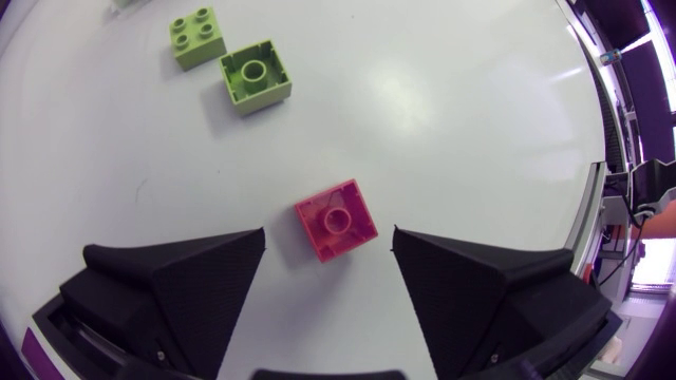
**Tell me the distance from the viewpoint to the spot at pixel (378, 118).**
14.6 cm

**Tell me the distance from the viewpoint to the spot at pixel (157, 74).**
12.1 cm

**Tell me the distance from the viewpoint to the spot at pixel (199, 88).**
12.6 cm

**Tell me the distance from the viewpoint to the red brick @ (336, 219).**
11.8 cm

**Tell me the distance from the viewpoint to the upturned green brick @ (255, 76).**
12.3 cm

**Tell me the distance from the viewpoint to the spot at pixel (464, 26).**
17.6 cm

